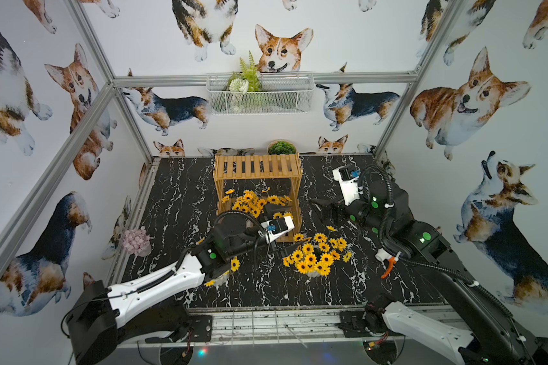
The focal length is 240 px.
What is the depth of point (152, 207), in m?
1.050
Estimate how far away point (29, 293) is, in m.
0.582
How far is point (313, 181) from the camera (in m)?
1.140
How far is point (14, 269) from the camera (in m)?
0.550
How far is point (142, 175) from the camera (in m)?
1.219
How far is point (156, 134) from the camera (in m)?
1.159
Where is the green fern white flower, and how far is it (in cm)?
(245, 81), 82.8 cm
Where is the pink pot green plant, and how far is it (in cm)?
(278, 147), 111.2 cm
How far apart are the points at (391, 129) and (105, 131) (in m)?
1.224
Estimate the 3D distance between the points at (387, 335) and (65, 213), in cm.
102.7
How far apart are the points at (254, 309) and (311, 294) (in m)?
0.200
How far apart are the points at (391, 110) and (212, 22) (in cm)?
83.7
